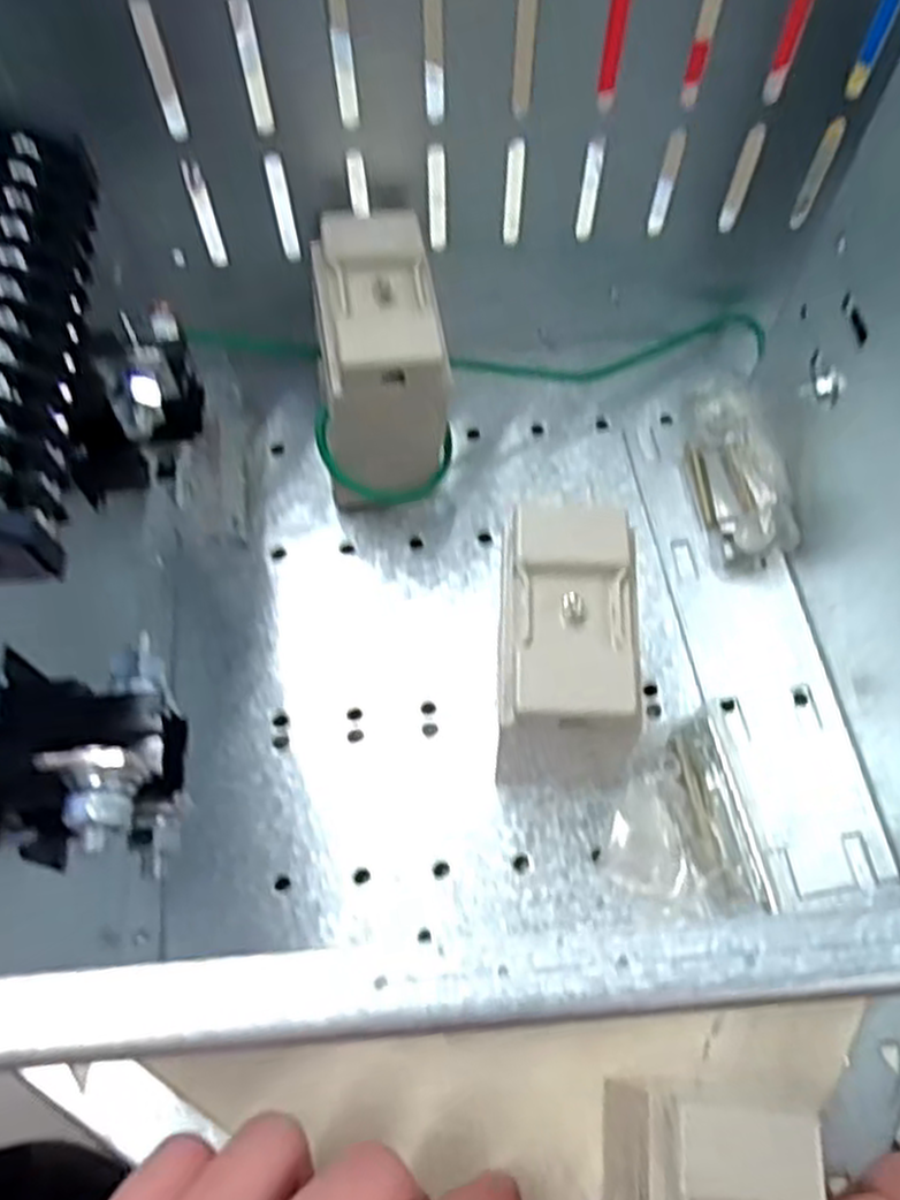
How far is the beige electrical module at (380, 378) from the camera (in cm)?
30.9
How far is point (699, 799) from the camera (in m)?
0.283
